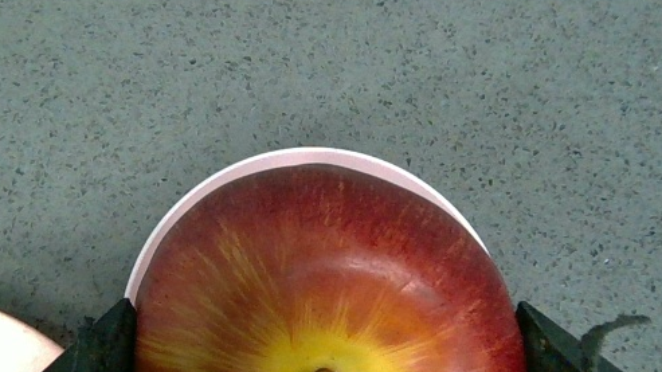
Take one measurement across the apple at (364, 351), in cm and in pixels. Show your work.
True size: about 6.4 cm
Edge pixels: (136, 351), (521, 351)
Apparent size = 521 - 136 = 385 px
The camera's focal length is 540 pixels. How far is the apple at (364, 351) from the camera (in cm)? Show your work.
Distance = focal length * true size / apparent size = 540 * 6.4 / 385 = 9.0 cm
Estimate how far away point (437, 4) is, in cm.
25.8
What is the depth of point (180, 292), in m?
0.09
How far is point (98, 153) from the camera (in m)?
0.23
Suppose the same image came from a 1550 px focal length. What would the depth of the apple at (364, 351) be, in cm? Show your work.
Distance = focal length * true size / apparent size = 1550 * 6.4 / 385 = 25.8 cm
